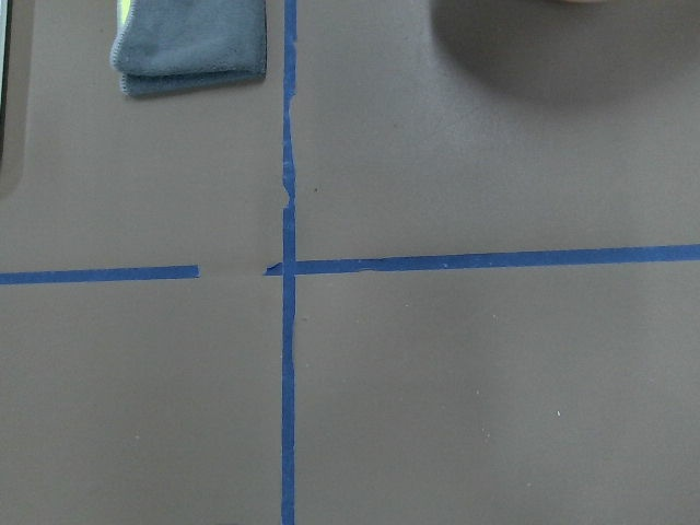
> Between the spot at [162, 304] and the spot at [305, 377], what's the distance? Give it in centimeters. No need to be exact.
I'd say 13 centimeters.
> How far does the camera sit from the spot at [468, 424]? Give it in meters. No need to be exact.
0.34 meters or so.
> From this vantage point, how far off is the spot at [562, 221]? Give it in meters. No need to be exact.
Close to 0.34 meters.
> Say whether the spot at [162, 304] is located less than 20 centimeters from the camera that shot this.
No
